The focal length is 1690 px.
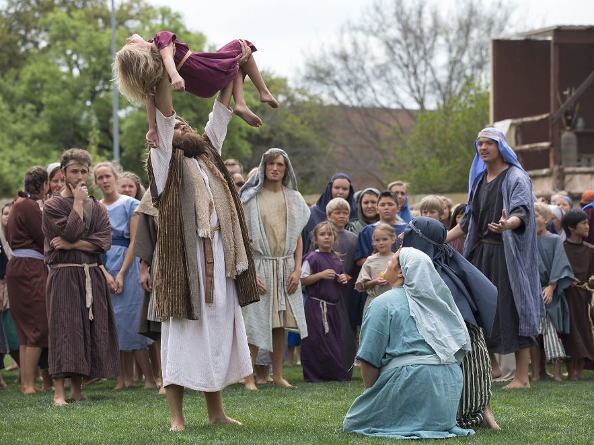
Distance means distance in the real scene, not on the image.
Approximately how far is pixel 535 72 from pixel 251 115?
1211 inches

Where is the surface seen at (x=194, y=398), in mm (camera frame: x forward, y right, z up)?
(14686, -895, -1535)

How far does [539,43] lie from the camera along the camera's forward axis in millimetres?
40561

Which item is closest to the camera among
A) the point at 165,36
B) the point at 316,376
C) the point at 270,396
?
the point at 165,36

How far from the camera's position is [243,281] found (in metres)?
11.4

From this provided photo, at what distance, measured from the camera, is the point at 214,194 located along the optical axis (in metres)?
11.3

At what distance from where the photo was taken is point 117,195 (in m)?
17.8

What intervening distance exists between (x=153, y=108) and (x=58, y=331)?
467cm

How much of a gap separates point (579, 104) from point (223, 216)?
30519 millimetres

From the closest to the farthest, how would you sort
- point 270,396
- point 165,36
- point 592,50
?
point 165,36
point 270,396
point 592,50

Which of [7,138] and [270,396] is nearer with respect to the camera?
[270,396]

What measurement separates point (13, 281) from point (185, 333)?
6260mm

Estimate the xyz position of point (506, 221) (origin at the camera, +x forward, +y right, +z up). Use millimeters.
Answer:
(14518, 1799, 9)

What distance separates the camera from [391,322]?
35.3ft

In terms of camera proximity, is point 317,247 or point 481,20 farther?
point 481,20

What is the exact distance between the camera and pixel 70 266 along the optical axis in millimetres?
15100

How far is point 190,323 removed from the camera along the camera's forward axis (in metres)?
10.9

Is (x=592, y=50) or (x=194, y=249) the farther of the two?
(x=592, y=50)

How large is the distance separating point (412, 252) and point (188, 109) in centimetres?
6171

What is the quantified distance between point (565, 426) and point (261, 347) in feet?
17.8

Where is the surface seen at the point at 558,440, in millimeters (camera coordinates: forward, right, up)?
(10573, 1634, -1367)

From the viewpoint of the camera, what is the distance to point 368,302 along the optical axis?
17867 millimetres

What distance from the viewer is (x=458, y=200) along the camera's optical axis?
4685 cm
